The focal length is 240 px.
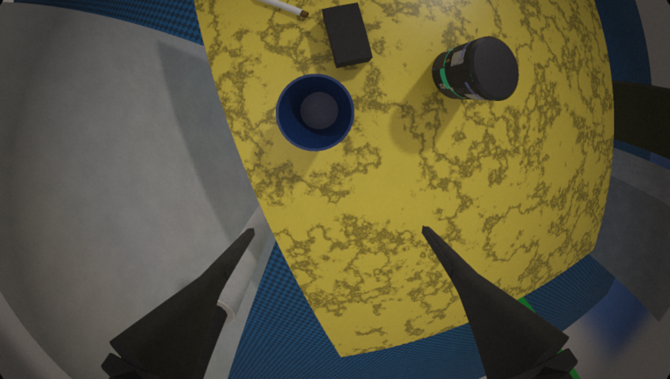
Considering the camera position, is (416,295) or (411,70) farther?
(416,295)

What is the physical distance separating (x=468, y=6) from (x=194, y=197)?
0.855m

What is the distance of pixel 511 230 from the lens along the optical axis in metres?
0.388

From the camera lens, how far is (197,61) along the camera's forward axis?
827mm

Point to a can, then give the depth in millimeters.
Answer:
(477, 70), 192 millimeters

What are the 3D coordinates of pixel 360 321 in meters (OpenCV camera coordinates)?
(0.056, 0.289, 0.462)

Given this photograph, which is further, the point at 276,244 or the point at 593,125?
the point at 276,244

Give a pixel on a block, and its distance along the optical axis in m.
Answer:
(347, 35), 0.246 m

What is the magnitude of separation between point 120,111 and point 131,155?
4.90 inches

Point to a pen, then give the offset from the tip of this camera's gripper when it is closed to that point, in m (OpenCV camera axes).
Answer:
(287, 7), offset (-0.066, -0.266, 0.139)

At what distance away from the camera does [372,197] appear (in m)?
0.359

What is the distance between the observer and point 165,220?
527mm

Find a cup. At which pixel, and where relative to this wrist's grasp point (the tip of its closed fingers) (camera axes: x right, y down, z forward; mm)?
(314, 112), offset (-29, -125, 198)

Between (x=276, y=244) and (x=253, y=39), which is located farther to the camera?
(x=276, y=244)

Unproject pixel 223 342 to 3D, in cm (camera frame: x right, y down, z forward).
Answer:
(-34.4, 47.3, 57.4)

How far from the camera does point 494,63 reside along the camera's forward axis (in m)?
0.187

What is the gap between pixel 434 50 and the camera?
28.0cm

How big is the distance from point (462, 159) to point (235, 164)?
973 mm

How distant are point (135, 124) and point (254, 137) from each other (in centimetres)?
45.6

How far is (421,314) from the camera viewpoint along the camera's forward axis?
46.1 centimetres

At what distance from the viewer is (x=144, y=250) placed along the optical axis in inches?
16.75
